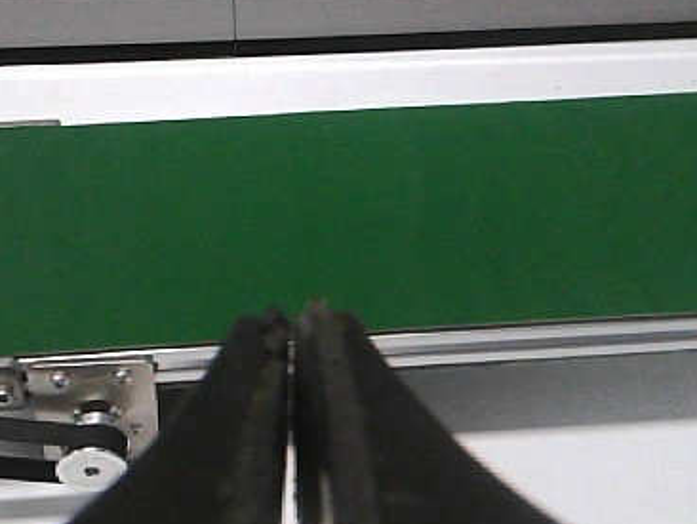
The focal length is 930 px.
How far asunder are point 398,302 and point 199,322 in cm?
8.3

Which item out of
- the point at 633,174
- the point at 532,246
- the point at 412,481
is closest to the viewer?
the point at 412,481

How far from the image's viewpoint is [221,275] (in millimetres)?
402

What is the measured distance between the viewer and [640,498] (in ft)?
1.370

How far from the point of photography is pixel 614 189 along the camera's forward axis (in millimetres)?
449

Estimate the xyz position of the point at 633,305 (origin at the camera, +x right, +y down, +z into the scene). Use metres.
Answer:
(0.117, 0.017, 0.398)

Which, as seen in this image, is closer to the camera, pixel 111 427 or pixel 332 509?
pixel 332 509

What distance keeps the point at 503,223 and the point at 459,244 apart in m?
0.025

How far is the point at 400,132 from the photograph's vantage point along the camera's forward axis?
47.4cm

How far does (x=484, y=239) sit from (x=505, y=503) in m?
0.351

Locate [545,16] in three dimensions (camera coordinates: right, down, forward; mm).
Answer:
(138, -172, 650)

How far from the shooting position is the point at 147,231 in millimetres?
418

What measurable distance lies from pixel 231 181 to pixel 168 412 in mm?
110

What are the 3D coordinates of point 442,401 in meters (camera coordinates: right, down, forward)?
(0.043, 0.064, 0.449)

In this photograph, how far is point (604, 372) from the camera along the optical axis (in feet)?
1.522

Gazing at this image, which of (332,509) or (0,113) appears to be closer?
(332,509)

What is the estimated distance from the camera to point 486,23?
651 millimetres

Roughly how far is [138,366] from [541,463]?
0.597 ft

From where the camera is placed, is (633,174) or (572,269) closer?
(572,269)

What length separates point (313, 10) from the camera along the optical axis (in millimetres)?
626

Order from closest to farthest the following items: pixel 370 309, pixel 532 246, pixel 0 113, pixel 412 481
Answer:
pixel 412 481
pixel 370 309
pixel 532 246
pixel 0 113

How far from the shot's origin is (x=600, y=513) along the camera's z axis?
41.2 cm

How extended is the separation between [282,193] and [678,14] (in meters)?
0.374
